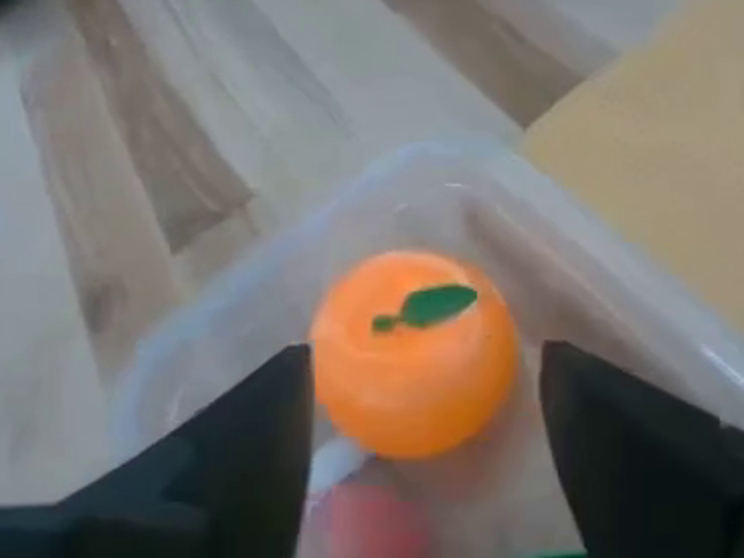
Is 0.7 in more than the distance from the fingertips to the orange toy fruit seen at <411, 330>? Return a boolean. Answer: False
